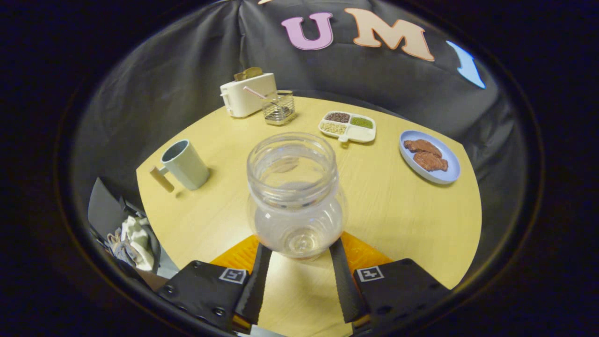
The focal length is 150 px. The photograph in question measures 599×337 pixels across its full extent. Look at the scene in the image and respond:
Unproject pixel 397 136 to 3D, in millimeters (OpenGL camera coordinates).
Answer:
(272, 126, -373)

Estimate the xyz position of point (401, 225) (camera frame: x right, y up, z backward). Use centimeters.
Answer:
(16.6, -9.9, -20.9)

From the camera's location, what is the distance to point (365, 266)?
7.8cm

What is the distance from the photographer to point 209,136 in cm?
46.4

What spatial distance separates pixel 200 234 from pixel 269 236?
0.747ft

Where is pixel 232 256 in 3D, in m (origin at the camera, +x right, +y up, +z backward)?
(-0.052, -0.069, -0.089)

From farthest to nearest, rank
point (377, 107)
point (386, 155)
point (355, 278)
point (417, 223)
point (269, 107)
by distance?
point (377, 107)
point (269, 107)
point (386, 155)
point (417, 223)
point (355, 278)

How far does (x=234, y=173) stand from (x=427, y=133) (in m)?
0.611

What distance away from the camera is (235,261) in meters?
0.083

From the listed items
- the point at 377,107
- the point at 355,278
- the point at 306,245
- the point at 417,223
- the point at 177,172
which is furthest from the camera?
the point at 377,107

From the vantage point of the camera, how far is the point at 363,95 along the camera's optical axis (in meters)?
0.579

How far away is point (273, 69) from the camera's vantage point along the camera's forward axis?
70.8 centimetres

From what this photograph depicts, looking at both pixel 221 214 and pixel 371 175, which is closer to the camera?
pixel 221 214

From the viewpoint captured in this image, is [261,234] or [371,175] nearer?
[261,234]

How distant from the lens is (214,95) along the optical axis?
741 mm

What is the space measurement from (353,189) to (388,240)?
0.123 meters

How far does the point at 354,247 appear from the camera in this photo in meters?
0.105

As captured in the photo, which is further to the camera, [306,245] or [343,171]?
[343,171]

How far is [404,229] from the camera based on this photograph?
202mm

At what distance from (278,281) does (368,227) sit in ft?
0.553

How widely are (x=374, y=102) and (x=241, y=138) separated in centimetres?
59.0

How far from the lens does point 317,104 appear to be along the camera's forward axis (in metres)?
0.538

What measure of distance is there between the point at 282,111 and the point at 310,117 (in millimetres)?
96
